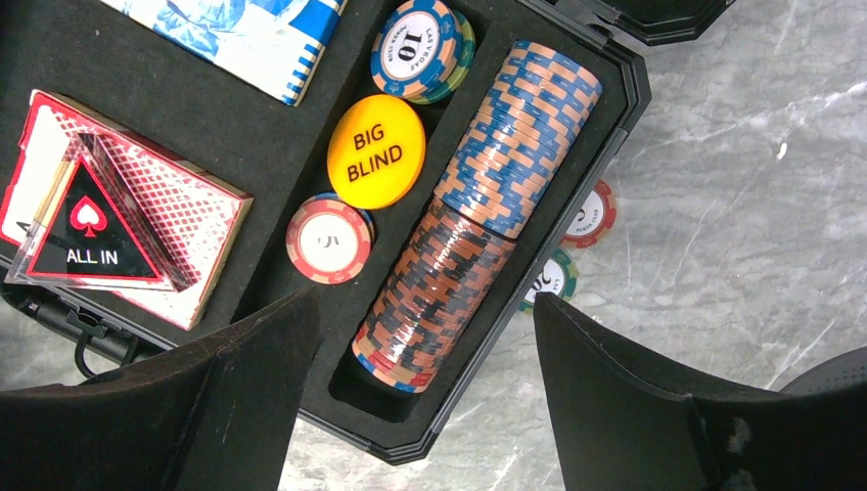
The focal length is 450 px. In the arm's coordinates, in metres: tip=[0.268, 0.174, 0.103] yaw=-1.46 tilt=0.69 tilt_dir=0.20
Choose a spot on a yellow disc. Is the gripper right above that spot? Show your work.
Yellow disc: at (377, 147)
Where the gripper would land: (432, 279)
Gap right in the picture ≈ -0.025 m
Gap up in the picture ≈ 0.051 m
Picture right, in the arm's axes = (cos(yaw), sin(yaw)) = (cos(-1.46), sin(-1.46)) = (0.111, -0.994)
Picture up, in the arm's axes = (-sin(yaw), cos(yaw)) = (0.994, 0.111)
Move = gap right × picture right + gap up × picture up = -0.025 × (0.111, -0.994) + 0.051 × (0.994, 0.111) = (0.048, 0.031) m
New position = tip + move = (0.268, 0.174) + (0.048, 0.031) = (0.316, 0.205) m
Distance to move = √(0.048² + 0.031²) = 0.057 m
Lined up (within 0.02 m)? 0.057 ≥ 0.02, so no
